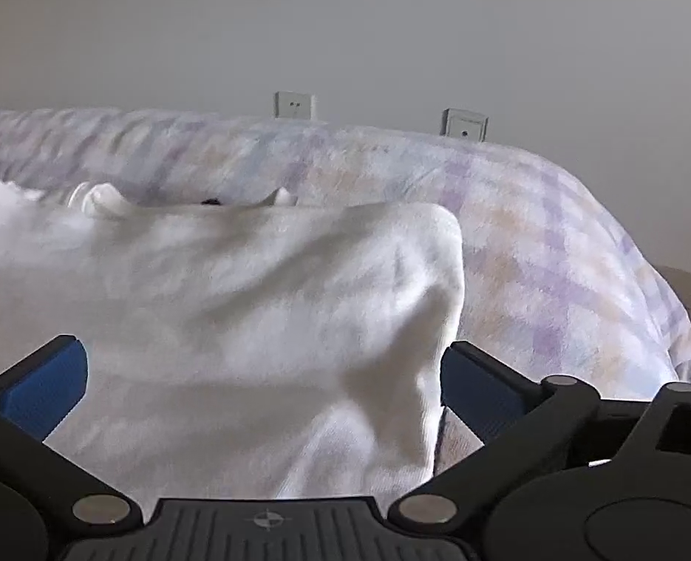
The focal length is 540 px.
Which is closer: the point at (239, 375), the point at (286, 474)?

point at (286, 474)

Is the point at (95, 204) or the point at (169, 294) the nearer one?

point at (169, 294)

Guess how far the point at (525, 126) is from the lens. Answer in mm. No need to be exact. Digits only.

1031

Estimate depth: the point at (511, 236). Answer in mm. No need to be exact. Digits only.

316

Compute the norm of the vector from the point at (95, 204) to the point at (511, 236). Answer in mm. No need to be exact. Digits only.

252

